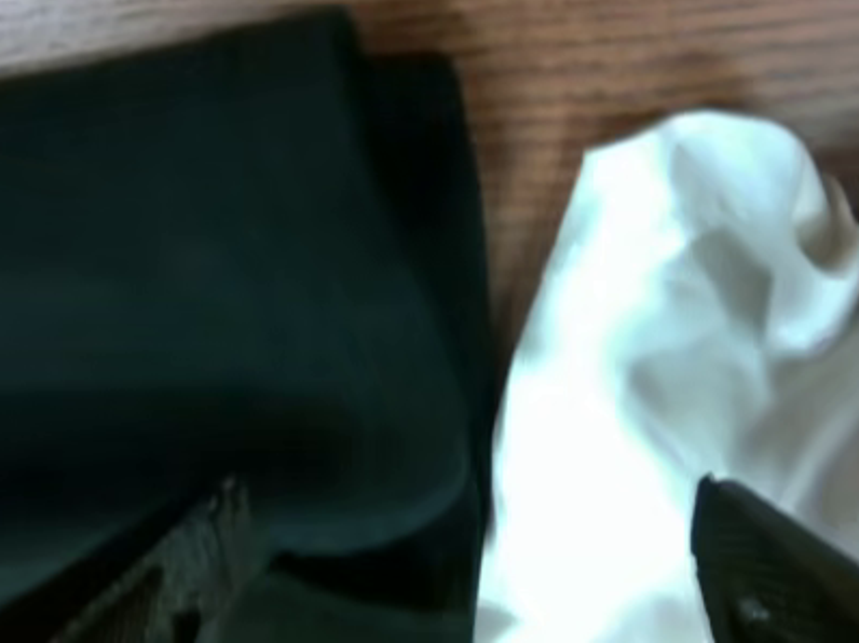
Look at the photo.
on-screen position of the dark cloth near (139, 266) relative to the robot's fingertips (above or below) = Above.
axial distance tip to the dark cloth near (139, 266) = 43 millimeters.
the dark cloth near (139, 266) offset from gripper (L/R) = 61 millimeters to the left.
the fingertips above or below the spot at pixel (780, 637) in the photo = Above.
